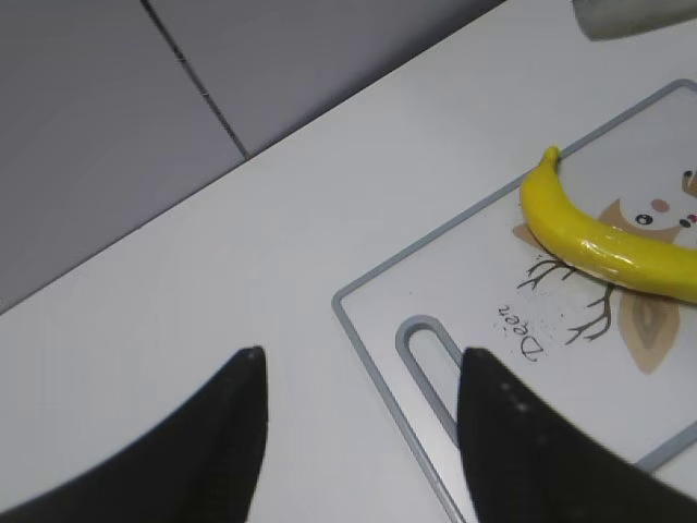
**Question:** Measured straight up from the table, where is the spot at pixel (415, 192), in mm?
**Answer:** approx. 0 millimeters

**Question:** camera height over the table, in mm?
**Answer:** approx. 398 millimeters

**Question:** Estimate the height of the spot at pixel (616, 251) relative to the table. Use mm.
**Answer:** approx. 39 millimeters

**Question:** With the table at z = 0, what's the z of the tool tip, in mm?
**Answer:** approx. 283 millimeters

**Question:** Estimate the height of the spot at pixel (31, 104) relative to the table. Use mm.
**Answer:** approx. 166 millimeters

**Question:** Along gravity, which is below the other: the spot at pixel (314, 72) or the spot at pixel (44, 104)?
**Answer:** the spot at pixel (314, 72)

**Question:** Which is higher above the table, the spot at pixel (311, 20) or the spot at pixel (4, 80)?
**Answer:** the spot at pixel (4, 80)

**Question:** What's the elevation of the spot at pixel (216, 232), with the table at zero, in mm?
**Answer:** approx. 0 millimeters

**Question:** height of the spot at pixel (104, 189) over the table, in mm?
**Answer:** approx. 59 millimeters

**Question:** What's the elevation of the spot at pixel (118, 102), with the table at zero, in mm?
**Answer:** approx. 128 millimeters

